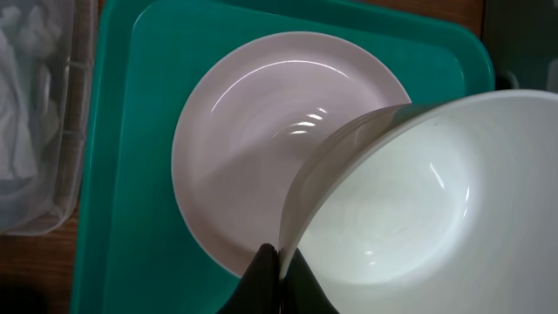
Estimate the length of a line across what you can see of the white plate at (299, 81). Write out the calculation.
Real size ≈ 17.4 cm
Opposite edges: (185, 221), (349, 42)
Size in the image = √((349 - 185)² + (221 - 42)²) = 243 px
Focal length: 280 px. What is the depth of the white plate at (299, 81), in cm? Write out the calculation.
Depth = focal length × real size / size in the image = 280 × 17.4 / 243 = 20.0 cm
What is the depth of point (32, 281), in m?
0.199
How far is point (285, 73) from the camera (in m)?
0.215
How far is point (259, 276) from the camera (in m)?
0.070
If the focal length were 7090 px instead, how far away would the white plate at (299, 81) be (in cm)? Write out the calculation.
Depth = focal length × real size / size in the image = 7090 × 17.4 / 243 = 507.7 cm
